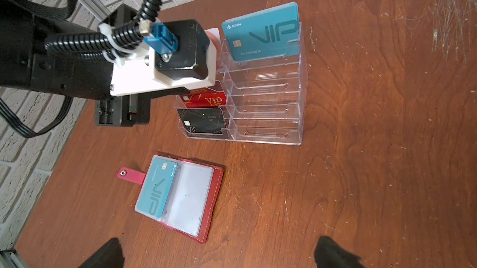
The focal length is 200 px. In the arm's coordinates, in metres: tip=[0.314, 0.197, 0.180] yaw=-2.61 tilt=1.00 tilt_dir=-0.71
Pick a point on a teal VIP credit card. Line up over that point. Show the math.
Teal VIP credit card: pixel (155, 190)
Spot straight below the gripper: (282, 242)
Gap right in the image ≈ -0.197 m
Gap up in the image ≈ 0.074 m
Image right, in the arm's axes = (cos(yaw), sin(yaw)) = (cos(-2.61), sin(-2.61)) = (-0.862, -0.507)
Image up, in the arm's axes = (-sin(yaw), cos(yaw)) = (0.507, -0.862)
Move = gap right × image right + gap up × image up = -0.197 × (-0.862, -0.507) + 0.074 × (0.507, -0.862) = (0.207, 0.036) m
Goal = tip + move = (0.314, 0.197) + (0.207, 0.036) = (0.521, 0.233) m
Distance to move = √(0.207² + 0.036²) = 0.210 m
Lined up before moving (within 0.02 m)? 0.210 ≥ 0.02, so no
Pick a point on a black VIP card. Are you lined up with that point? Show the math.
Black VIP card: pixel (203, 120)
Spot straight below the gripper: (282, 242)
Gap right in the image ≈ -0.095 m
Gap up in the image ≈ 0.166 m
Image right, in the arm's axes = (cos(yaw), sin(yaw)) = (cos(-2.61), sin(-2.61)) = (-0.862, -0.507)
Image up, in the arm's axes = (-sin(yaw), cos(yaw)) = (0.507, -0.862)
Move = gap right × image right + gap up × image up = -0.095 × (-0.862, -0.507) + 0.166 × (0.507, -0.862) = (0.166, -0.095) m
Goal = tip + move = (0.314, 0.197) + (0.166, -0.095) = (0.480, 0.102) m
Distance to move = √(0.166² + (-0.095)²) = 0.191 m
Lined up (within 0.02 m)? 0.191 ≥ 0.02, so no
